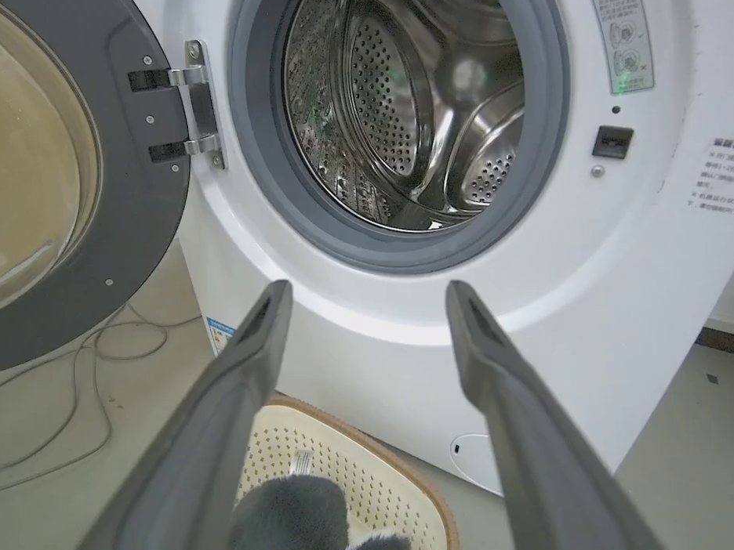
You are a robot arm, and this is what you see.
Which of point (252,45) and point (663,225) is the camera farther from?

Point (252,45)

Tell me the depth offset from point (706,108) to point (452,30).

15.3 in

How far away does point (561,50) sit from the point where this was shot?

10.3 in

